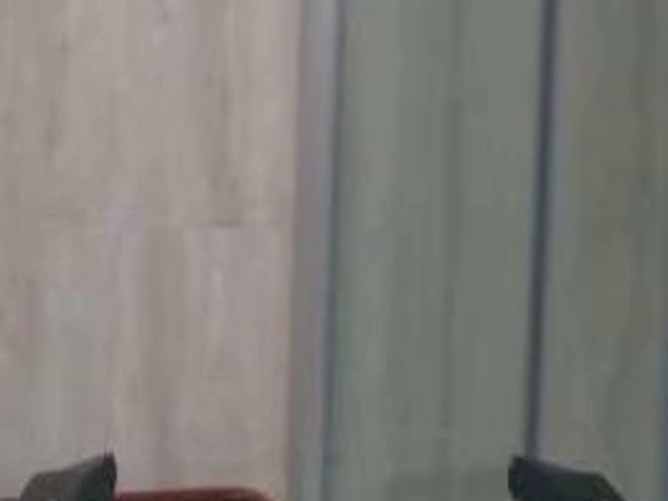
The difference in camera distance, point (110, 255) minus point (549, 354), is -0.161m.
